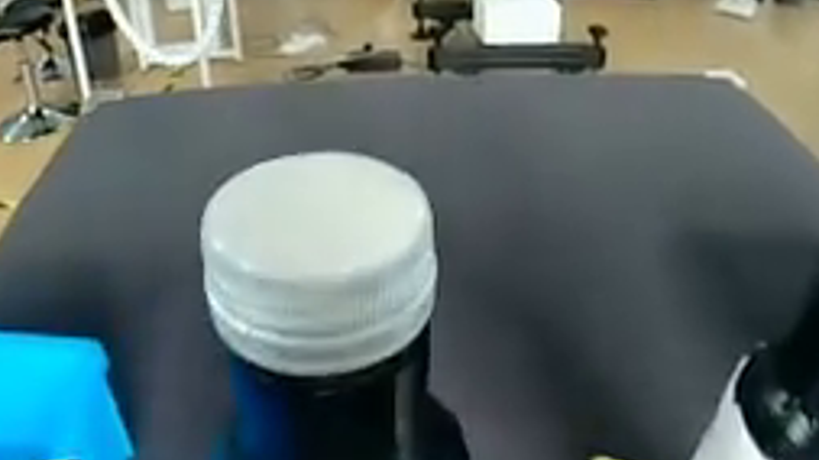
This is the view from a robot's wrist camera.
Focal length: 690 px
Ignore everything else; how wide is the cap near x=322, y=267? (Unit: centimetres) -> It measures about 3.6 centimetres.
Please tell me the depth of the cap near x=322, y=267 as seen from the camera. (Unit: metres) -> Estimated at 0.099 metres.
